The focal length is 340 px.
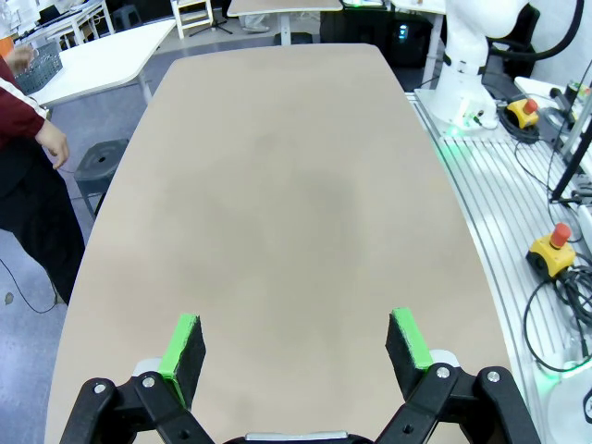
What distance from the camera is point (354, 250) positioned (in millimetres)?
450

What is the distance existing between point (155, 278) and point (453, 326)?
0.396 m

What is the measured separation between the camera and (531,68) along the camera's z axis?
2274 millimetres

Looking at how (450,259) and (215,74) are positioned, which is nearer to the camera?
(450,259)

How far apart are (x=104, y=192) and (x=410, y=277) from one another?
4.553ft

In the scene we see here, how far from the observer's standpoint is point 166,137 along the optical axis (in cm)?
63.2

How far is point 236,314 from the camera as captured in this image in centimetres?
40.0

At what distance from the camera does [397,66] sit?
204.8 centimetres

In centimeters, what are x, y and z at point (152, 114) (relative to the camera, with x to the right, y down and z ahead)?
(-32.9, -26.1, 69.5)

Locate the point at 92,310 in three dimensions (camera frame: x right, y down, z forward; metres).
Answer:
(-0.285, 0.116, 0.404)

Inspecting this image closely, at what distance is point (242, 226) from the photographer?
0.483 metres

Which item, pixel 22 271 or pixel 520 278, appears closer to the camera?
pixel 520 278

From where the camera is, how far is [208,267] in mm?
442

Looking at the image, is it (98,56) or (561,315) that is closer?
(561,315)

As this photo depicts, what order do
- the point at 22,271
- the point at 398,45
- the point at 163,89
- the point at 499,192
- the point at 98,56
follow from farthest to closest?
the point at 398,45
the point at 22,271
the point at 98,56
the point at 163,89
the point at 499,192

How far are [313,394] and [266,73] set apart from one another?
2.354 feet

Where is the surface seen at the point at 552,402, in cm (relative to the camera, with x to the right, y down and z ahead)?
(43.0, 29.2, 38.3)

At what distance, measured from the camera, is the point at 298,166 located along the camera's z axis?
555 mm

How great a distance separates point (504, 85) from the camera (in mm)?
2370

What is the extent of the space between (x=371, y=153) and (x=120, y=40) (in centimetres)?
121.7

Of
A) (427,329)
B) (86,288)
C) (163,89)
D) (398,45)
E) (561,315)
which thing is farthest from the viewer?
(398,45)

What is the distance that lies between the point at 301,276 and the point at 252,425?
0.196 m

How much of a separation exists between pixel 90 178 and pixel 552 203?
164.4 centimetres
